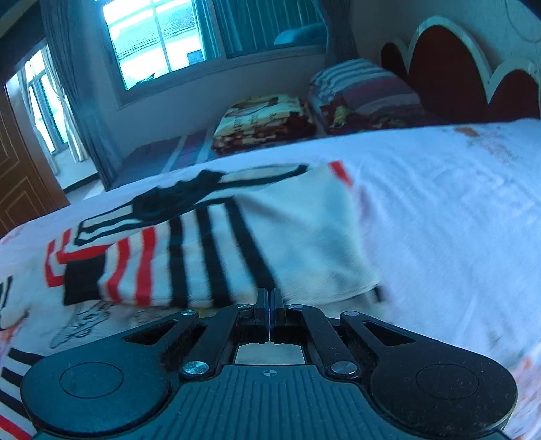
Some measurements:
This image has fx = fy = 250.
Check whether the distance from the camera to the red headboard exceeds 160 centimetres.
no
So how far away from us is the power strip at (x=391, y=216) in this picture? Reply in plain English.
I'd need a view that shows the power strip, and this one doesn't.
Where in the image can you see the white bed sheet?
(x=439, y=220)
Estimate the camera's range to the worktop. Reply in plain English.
This photo doesn't show any worktop.
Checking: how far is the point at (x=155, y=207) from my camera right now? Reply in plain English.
The estimated depth of the point at (x=155, y=207) from the camera is 36.0 centimetres.
